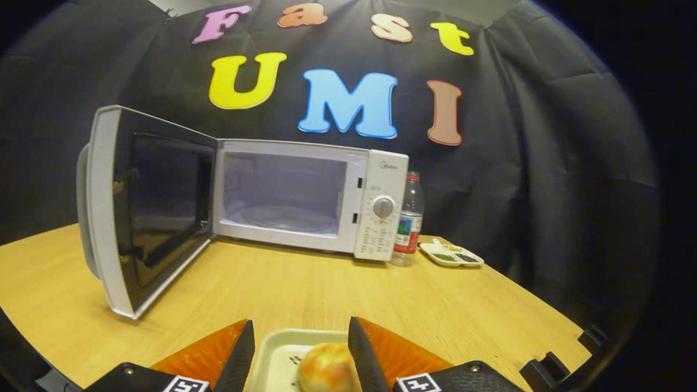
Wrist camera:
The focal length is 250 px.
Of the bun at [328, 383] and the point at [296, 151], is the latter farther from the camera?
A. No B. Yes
B.
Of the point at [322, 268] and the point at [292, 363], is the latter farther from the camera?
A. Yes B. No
B.
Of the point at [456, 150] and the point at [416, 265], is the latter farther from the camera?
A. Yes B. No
B.
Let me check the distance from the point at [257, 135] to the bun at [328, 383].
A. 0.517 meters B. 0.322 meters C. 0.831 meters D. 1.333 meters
C.
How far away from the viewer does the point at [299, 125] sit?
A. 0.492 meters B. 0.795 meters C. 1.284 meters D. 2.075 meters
B.
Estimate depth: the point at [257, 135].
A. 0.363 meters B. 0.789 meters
B.
